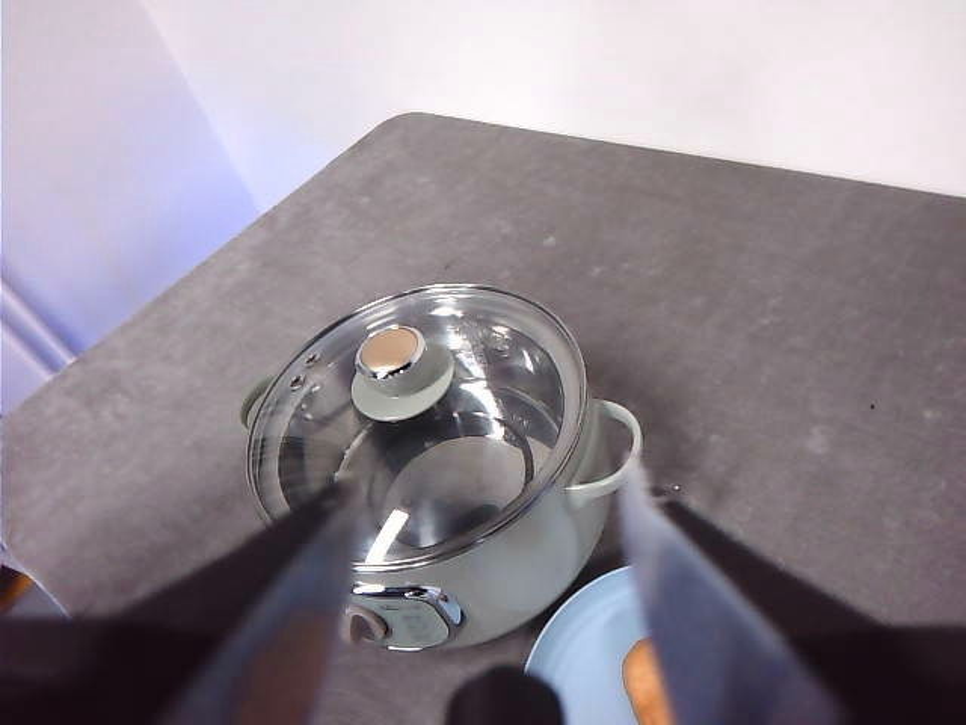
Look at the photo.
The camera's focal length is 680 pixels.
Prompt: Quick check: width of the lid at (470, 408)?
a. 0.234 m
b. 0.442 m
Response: a

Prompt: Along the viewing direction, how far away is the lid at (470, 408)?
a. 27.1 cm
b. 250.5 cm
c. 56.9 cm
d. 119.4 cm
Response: c

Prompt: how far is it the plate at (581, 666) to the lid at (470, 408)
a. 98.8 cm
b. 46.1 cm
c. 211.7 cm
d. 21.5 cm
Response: d

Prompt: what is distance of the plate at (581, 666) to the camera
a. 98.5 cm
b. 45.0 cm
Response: b

